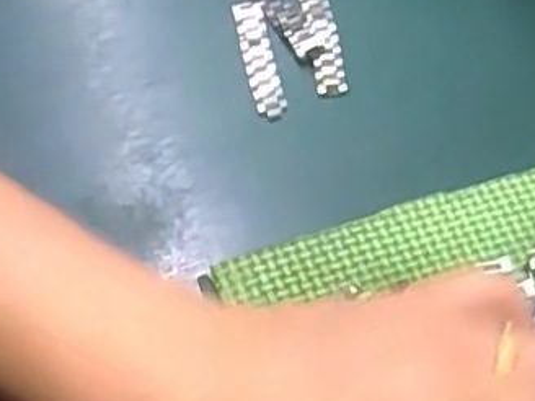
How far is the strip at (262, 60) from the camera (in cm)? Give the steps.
Opposite edges: (244, 1), (275, 119)
Actual span ≈ 5.2 cm
Apparent span = √((275 - 244)² + (119 - 1)²) = 122 px
Focal length ≈ 920 px
Distance from the camera = focal length · actual span / apparent span = 920 · 5.2 / 122 = 39.2 cm
